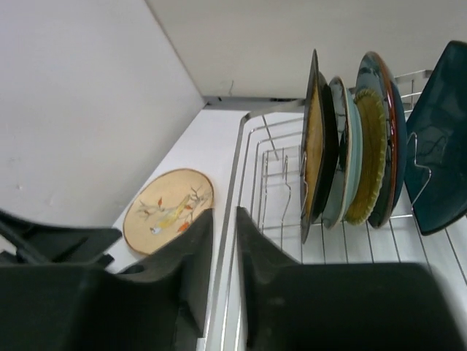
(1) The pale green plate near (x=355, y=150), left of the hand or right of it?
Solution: Right, that's it.
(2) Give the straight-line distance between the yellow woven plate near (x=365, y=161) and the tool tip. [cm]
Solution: Looks like 24.2 cm.
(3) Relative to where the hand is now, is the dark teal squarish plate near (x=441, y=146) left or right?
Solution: Right, no doubt.
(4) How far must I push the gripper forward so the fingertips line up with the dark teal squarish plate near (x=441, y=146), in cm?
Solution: About 15.2 cm.
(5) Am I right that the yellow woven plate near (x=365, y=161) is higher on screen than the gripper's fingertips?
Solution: Yes.
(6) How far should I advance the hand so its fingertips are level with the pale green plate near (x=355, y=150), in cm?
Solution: Close to 13.0 cm.
